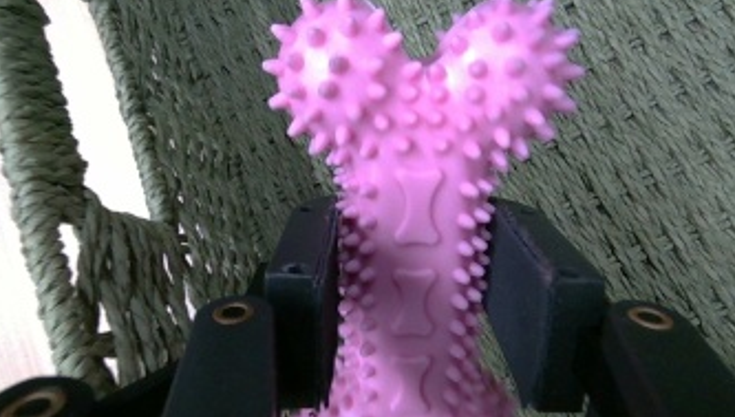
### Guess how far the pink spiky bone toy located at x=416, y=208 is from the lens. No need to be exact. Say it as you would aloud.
Eighty millimetres.

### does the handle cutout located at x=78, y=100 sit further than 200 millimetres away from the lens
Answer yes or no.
Yes.

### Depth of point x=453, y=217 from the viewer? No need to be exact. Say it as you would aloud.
Eighty-one millimetres.

